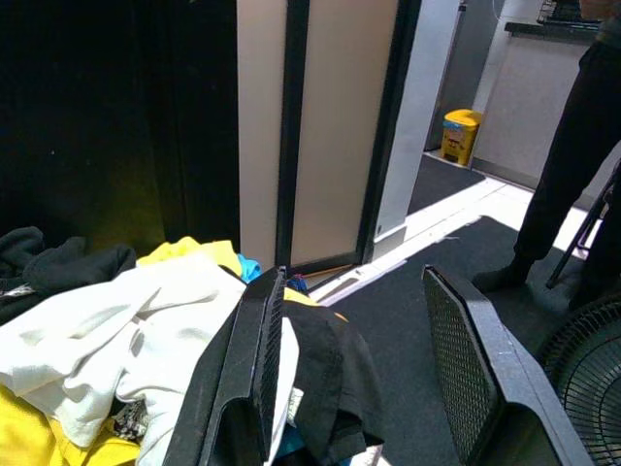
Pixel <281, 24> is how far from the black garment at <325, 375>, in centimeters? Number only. 79.7
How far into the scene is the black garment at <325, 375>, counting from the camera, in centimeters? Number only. 29.3
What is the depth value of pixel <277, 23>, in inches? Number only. 33.7
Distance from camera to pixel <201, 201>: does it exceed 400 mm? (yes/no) Yes
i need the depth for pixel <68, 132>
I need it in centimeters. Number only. 39.2
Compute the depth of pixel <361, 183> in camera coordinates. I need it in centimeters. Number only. 120.1
